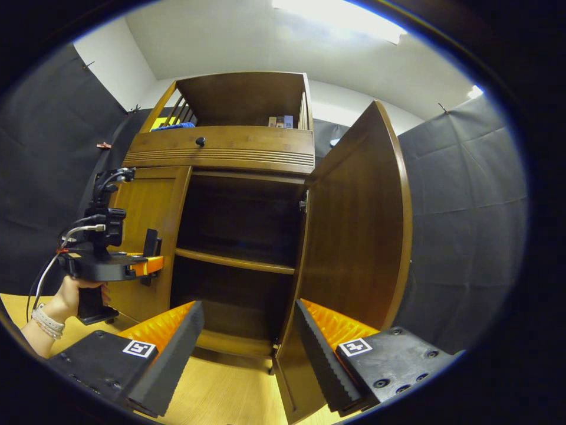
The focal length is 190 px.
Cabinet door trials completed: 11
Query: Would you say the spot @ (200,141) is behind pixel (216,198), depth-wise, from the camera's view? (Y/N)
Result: N
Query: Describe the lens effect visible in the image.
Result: The image has strong fisheye distortion with dark, rounded edges.
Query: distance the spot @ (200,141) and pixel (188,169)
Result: 3.4 inches
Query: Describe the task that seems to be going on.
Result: Someone seems to be using hand-held grippers to open or close the doors of a wooden cabinet.
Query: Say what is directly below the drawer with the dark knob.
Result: The cabinet's door compartment
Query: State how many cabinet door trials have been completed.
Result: 11 cabinet door trials have been completed.
